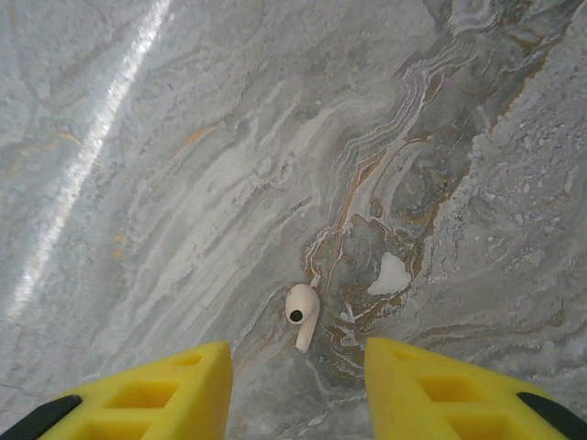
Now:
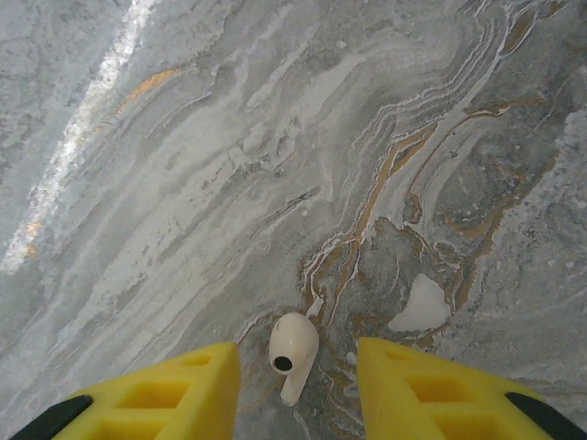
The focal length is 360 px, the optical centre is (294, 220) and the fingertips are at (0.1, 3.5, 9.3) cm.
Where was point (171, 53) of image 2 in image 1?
[207, 116]
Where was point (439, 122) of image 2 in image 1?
[388, 148]
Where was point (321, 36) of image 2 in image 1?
[304, 98]
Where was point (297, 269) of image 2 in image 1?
[300, 255]
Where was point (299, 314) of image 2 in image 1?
[304, 285]
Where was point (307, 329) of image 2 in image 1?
[311, 293]
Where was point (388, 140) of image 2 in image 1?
[355, 162]
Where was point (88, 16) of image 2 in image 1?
[153, 96]
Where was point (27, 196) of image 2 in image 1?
[113, 216]
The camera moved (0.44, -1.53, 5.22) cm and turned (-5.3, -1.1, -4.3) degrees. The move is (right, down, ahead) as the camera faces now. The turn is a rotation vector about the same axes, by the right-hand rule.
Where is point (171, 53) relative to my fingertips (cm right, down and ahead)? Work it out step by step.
Match in image 1: (207, 116)
Lens distortion: small
Corrected for the turn = (207, 116) rotated by (5.3, 1.1, 4.3) degrees = (221, 73)
Shift in x = 221 − 171 = 50 px
Pixels from centre = 221 − 294 = -73 px
Depth = (focal length × move right − pixels from centre × move ahead) ÷ shift = (360 × 0.44 − (-73) × 5.22) ÷ 50 = (158.4 − (-381.06)) ÷ 50 = 539.46 ÷ 50 = 10.8 cm
Right of the camera = (x − centre x) × depth ÷ focal length = (171 − 294) × 10.8 ÷ 360 = -3.7 cm
Down from the camera = (y − centre y) × depth ÷ focal length = (53 − 220) × 10.8 ÷ 360 = -5.0 cm
From the fingertips = (right, down, depth) − fingertips = (-3.7, -5.0, 10.8) − (0.1, 3.5, 9.3) = (-3.8, -8.5, 1.5) cm
Between the fingers? no
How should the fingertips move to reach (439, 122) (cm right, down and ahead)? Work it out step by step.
Match in image 1: (388, 148)
Lens distortion: small
Corrected for the turn = (388, 148) rotated by (5.3, 1.1, 4.3) degrees = (404, 120)
Shift in x = 404 − 439 = -35 px
Pixels from centre = 404 − 294 = 110 px
Depth = (focal length × move right − pixels from centre × move ahead) ÷ shift = (360 × 0.44 − 110 × 5.22) ÷ (-35) = (158.4 − 574.2) ÷ (-35) = -415.8 ÷ (-35) = 11.9 cm
Right of the camera = (x − centre x) × depth ÷ focal length = (439 − 294) × 11.9 ÷ 360 = 4.8 cm
Down from the camera = (y − centre y) × depth ÷ focal length = (122 − 220) × 11.9 ÷ 360 = -3.2 cm
From the fingertips = (right, down, depth) − fingertips = (4.8, -3.2, 11.9) − (0.1, 3.5, 9.3) = (4.7, -6.7, 2.6) cm
Between the fingers? no
